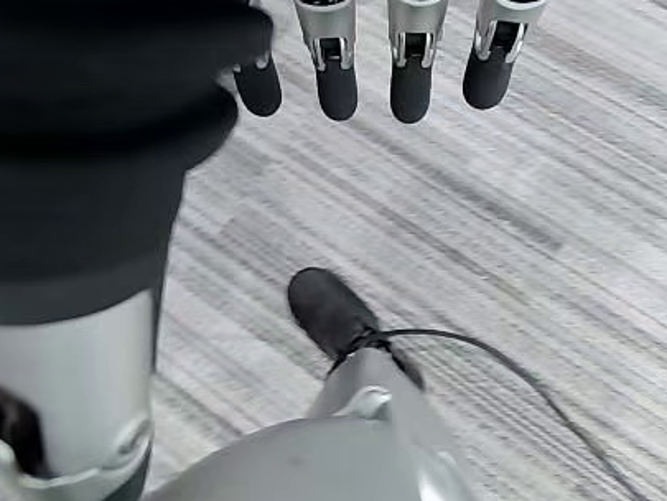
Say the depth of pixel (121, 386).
Around 8.9 cm.
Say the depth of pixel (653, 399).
Around 51.4 cm.
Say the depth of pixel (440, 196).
Around 57.5 cm.
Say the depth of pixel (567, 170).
Around 56.6 cm.
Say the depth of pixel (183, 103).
Around 6.4 cm.
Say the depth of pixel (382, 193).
Around 58.2 cm.
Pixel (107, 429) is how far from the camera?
Pixel (107, 429) sits about 9.2 cm away.
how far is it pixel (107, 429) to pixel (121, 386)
Roughly 0.9 cm in a straight line.
